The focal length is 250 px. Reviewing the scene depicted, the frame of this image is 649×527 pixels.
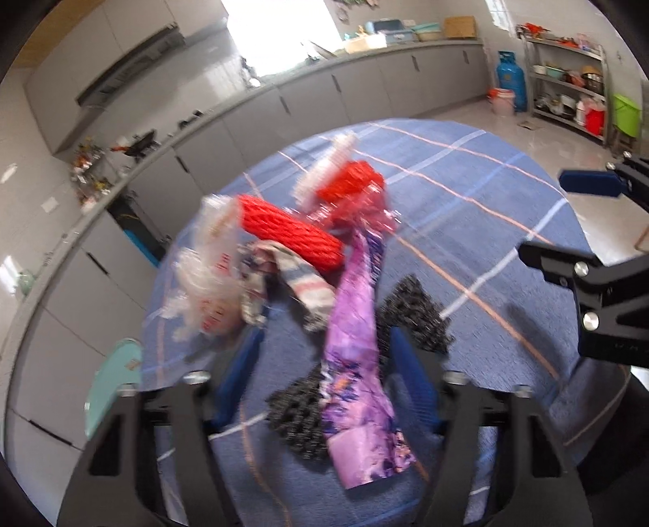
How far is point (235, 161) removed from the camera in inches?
63.29

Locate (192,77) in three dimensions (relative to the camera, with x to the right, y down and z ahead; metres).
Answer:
(-1.136, -1.626, 1.464)

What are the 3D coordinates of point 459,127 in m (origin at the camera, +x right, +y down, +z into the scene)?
(0.233, -0.239, 0.338)

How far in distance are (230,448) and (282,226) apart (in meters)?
0.185

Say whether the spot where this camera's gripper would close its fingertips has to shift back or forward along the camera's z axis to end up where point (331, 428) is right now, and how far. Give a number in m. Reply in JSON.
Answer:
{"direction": "back", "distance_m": 0.039}

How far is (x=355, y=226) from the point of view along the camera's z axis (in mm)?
240

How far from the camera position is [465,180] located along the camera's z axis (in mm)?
246

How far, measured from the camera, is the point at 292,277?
186 mm

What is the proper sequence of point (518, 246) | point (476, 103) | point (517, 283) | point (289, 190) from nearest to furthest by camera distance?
point (518, 246)
point (517, 283)
point (289, 190)
point (476, 103)

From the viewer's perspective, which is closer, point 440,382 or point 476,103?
point 440,382

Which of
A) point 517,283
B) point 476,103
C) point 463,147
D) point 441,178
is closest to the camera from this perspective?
point 517,283

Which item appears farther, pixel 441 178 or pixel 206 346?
pixel 441 178

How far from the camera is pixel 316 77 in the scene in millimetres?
1446

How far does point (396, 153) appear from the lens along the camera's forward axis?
34.6cm

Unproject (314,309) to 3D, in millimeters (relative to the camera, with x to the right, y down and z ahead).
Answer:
(-7, 28, 160)

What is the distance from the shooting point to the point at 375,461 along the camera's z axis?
7.3 cm

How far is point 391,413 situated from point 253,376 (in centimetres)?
11.5

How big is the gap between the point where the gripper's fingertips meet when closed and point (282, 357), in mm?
69

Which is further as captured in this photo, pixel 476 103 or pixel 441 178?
pixel 476 103

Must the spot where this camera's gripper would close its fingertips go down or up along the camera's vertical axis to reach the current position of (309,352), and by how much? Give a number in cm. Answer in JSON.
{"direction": "down", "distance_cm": 2.8}

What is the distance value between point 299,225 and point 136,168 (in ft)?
5.892

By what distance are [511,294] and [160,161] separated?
1.902 metres

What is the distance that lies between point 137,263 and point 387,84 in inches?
89.62

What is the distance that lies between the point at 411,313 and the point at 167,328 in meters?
0.262

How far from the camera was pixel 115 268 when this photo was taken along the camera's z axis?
917 millimetres

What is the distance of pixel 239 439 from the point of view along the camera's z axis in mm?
136

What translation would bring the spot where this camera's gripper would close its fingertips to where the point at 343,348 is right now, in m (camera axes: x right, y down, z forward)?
(0.010, 0.006, -0.009)
